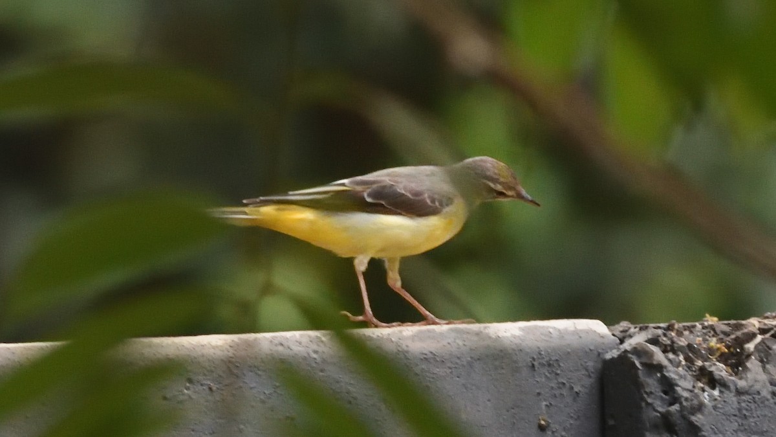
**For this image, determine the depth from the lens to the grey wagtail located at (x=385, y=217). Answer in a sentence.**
Along the camera's viewing axis, the grey wagtail located at (x=385, y=217) is 77.1 cm out.

